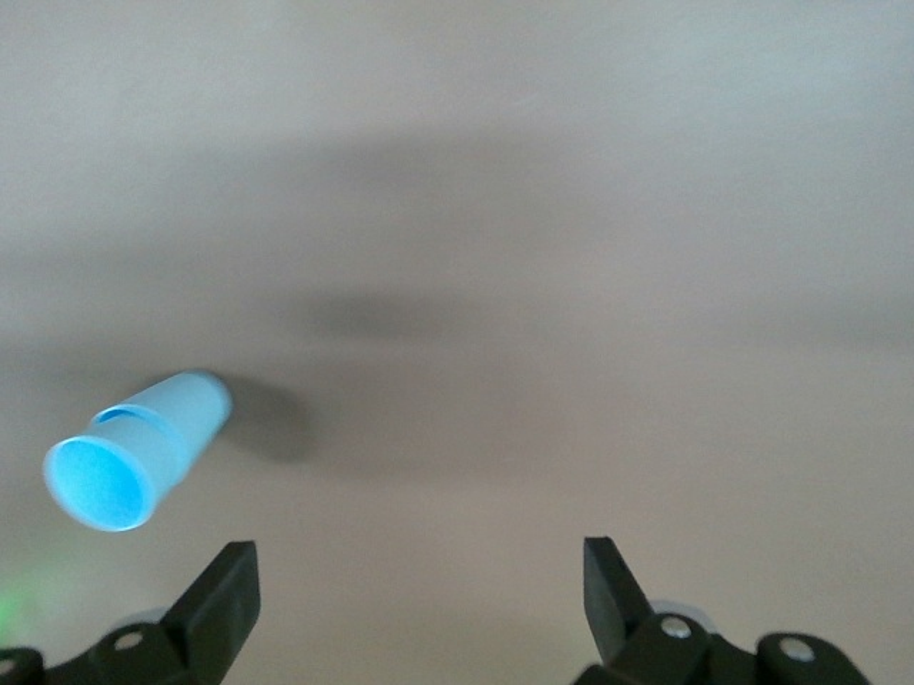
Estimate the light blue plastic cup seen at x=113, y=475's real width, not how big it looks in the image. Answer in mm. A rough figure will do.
76 mm
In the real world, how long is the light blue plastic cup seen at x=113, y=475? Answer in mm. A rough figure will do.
144 mm
